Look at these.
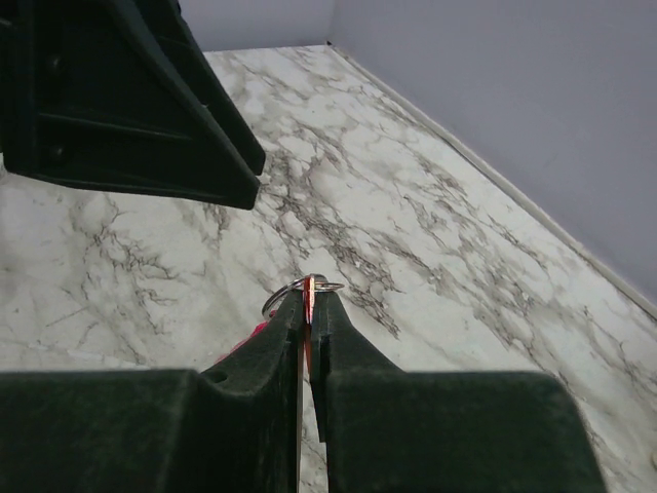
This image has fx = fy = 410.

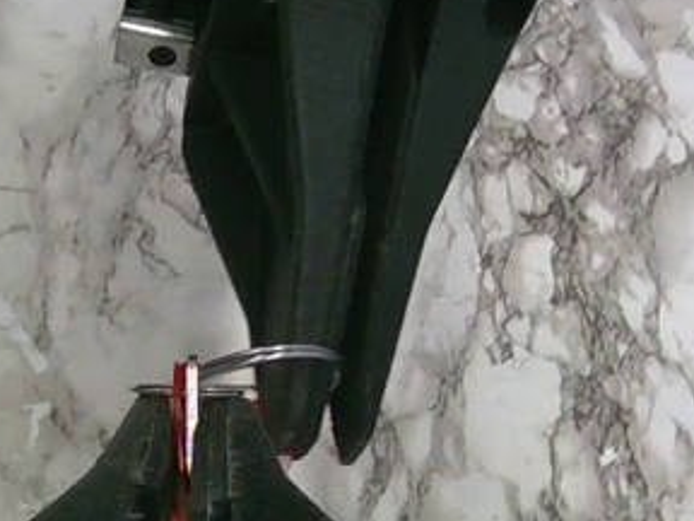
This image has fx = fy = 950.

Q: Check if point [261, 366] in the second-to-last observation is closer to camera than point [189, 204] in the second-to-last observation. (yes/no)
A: yes
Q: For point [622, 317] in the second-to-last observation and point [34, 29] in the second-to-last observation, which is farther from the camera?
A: point [622, 317] in the second-to-last observation
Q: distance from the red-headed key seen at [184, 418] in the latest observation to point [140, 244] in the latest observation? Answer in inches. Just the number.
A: 10.2
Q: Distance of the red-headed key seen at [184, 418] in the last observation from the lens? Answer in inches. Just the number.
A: 5.0
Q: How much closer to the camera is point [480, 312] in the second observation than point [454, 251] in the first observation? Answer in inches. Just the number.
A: 3.3
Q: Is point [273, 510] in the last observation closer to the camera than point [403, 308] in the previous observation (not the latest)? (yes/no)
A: yes
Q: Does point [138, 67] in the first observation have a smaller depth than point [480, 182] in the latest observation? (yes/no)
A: yes
